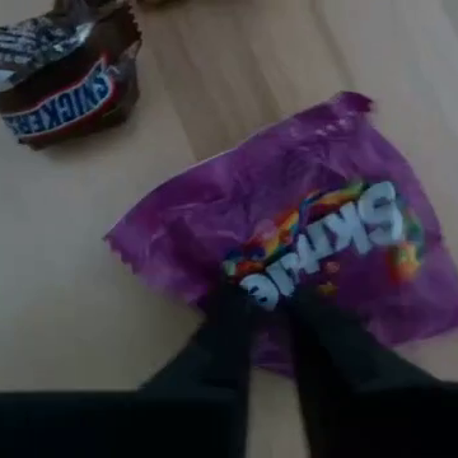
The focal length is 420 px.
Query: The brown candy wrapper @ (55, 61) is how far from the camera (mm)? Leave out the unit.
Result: 87
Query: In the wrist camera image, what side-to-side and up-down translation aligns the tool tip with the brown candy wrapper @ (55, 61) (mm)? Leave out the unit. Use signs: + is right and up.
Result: [-46, +59]
